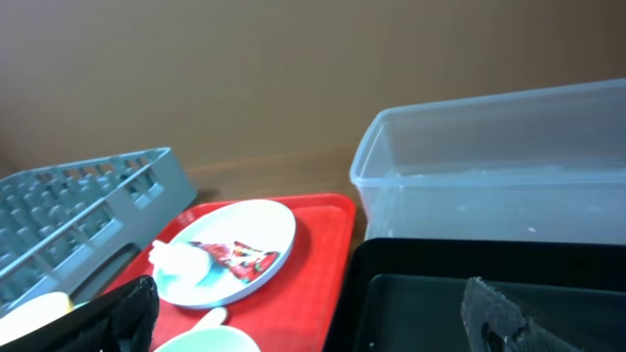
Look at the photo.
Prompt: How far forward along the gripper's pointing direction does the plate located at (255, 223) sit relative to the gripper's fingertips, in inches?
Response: 12.0 inches.

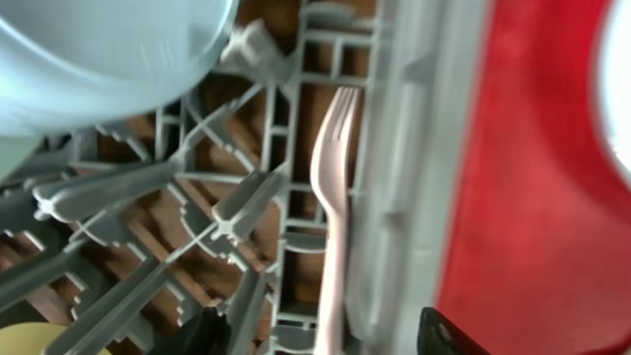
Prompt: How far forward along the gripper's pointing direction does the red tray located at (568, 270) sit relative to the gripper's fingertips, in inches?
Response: 4.0 inches.

